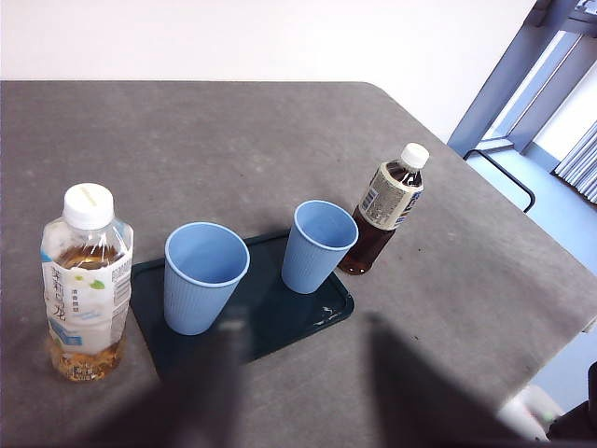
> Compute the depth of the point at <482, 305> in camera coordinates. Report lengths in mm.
691
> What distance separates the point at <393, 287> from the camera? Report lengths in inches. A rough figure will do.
26
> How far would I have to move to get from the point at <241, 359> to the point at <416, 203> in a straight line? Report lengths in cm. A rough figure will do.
78
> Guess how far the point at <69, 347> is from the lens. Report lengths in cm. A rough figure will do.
37
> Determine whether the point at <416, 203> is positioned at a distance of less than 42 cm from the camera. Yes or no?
No
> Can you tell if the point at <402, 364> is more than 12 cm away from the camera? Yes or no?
No
